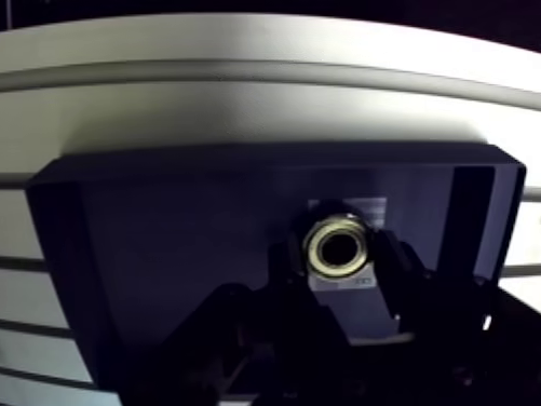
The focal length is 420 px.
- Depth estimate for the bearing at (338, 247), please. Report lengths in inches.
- 7.2 in.
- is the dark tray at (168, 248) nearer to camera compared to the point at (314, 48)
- No.
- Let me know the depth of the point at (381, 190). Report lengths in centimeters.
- 18.1 cm.
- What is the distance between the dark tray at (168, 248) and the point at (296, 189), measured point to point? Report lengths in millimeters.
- 66 mm.
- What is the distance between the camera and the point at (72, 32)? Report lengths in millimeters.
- 150 mm.
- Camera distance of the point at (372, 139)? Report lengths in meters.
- 0.176 m.
